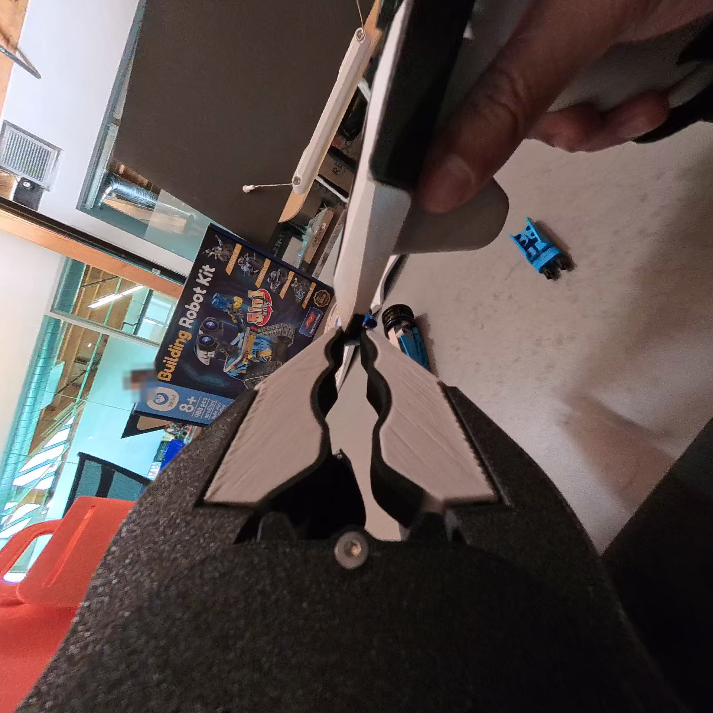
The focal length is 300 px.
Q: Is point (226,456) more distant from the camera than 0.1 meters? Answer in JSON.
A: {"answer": false}
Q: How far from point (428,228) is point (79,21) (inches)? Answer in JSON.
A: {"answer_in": 174.5}
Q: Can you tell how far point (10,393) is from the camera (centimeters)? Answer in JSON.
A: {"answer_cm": 321.1}
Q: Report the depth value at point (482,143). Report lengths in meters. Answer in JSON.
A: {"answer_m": 0.086}
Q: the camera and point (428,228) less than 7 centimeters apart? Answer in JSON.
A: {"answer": false}
